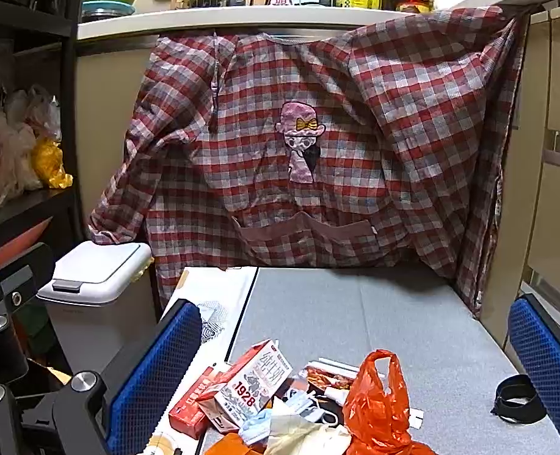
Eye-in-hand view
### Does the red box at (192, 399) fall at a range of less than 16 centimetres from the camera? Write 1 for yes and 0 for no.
0

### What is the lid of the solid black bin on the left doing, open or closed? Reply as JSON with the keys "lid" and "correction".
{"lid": "closed", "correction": "The bin is white or light grey, not black."}

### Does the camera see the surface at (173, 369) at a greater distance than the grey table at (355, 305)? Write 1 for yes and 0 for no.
0

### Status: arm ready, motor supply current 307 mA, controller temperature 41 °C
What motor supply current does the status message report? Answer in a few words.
307 mA

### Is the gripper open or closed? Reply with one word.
Open

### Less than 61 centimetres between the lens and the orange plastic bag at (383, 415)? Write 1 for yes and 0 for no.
1

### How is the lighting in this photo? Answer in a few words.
Bright enough to see clearly

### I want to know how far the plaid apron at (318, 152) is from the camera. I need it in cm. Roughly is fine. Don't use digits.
sixty-seven centimetres

